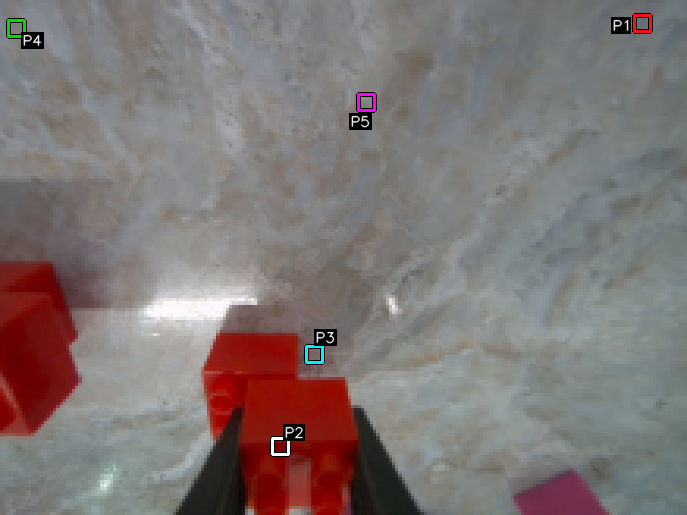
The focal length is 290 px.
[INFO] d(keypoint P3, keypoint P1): 5.3 inches.
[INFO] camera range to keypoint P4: 2.6 inches.
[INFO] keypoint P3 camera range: 4.6 inches.
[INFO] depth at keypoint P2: 2.8 inches.
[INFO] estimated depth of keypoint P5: 3.4 inches.
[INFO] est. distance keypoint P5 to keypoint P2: 3.6 inches.
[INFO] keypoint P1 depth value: 3.5 inches.
